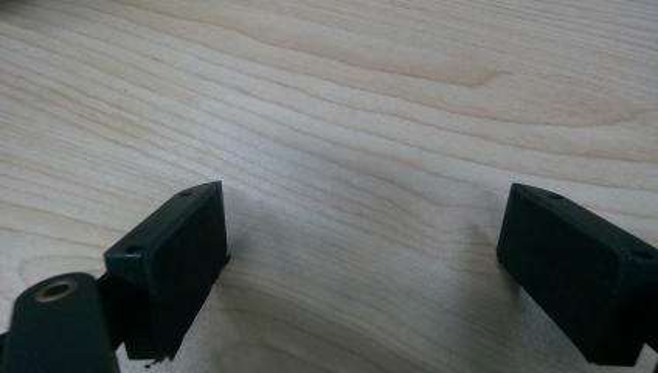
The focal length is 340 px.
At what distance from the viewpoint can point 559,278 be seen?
0.228 feet

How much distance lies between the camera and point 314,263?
0.327 ft

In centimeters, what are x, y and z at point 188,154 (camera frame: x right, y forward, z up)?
(-4.9, 11.7, 1.1)

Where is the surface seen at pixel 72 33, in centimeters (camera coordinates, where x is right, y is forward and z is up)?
(-11.3, 14.7, 6.7)

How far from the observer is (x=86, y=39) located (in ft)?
0.48

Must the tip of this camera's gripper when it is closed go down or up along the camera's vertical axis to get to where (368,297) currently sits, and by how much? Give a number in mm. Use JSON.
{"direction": "down", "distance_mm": 25}

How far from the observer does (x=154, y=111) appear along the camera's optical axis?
4.98 inches

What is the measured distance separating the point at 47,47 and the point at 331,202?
0.14m

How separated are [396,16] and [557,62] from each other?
69mm

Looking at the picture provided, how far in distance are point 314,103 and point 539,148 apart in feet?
0.27

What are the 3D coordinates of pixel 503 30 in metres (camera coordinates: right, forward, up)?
(0.076, 0.145, 0.068)

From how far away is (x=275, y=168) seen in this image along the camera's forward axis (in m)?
0.12

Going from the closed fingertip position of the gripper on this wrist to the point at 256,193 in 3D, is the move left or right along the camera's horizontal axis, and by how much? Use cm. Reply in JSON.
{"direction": "left", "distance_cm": 3.2}

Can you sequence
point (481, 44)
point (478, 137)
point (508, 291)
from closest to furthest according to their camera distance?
point (508, 291) → point (478, 137) → point (481, 44)

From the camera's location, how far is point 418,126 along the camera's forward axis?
122 mm

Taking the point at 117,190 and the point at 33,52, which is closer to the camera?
the point at 117,190

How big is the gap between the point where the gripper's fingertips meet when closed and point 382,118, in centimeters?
3.5

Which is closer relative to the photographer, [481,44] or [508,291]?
[508,291]

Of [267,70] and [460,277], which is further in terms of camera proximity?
[267,70]

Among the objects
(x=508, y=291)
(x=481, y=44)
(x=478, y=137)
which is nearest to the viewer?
(x=508, y=291)

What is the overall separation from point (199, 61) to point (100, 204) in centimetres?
6.8

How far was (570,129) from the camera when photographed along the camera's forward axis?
0.396ft

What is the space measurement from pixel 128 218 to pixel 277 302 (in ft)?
0.18

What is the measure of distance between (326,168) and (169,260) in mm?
62

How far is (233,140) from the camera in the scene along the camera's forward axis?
0.394 feet

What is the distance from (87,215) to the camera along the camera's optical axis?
0.351 ft

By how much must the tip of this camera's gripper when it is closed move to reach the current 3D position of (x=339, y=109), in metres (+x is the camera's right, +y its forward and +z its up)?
(-0.005, 0.014, 0.035)
